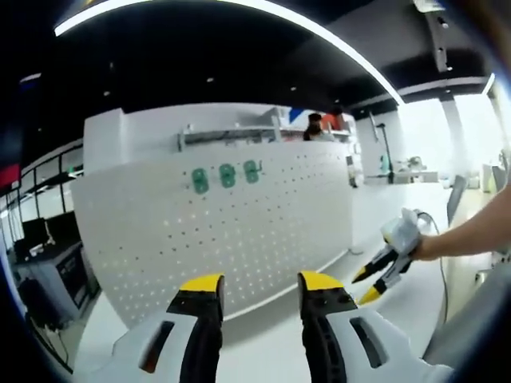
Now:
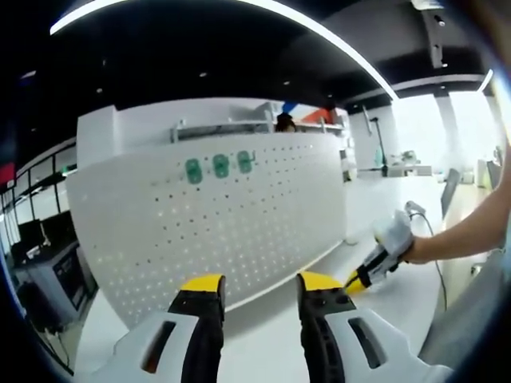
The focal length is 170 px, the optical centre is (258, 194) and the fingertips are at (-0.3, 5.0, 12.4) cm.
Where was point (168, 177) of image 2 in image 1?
[175, 186]
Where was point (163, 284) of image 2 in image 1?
[167, 291]
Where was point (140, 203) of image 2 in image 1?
[145, 211]
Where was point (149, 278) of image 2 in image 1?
[153, 285]
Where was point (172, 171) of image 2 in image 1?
[179, 180]
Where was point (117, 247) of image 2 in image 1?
[122, 253]
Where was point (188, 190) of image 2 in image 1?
[194, 199]
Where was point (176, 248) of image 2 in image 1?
[181, 256]
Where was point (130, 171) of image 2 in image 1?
[136, 179]
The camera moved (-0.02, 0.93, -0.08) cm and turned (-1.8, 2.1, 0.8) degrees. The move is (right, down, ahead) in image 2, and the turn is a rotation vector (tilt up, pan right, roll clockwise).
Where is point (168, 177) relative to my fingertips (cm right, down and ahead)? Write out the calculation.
Match in image 1: (175, 186)
Lens distortion: small
With the camera's turn undone = (175, 186) rotated by (1.8, -2.1, -0.8) degrees = (167, 182)
Shift in y = 182 - 177 = 5 px, too small to triangulate
Estimated depth ~ 26.4 cm
Right of the camera ~ -15.4 cm
Down from the camera ~ -3.0 cm
Offset = (right, down, depth) - fingertips = (-15.4, -3.0, 26.4) - (-0.3, 5.0, 12.4) = (-15.1, -8.0, 14.0) cm
Between the fingers? no
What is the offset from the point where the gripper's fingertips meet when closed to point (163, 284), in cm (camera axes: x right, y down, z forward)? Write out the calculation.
Match in image 1: (167, 291)
Lens distortion: too large to triangulate
Estimated depth ~ 25.6 cm
Right of the camera ~ -18.2 cm
Down from the camera ~ 17.2 cm
Offset = (right, down, depth) - fingertips = (-18.2, 17.2, 25.6) - (-0.3, 5.0, 12.4) = (-17.9, 12.2, 13.2) cm
Between the fingers? no
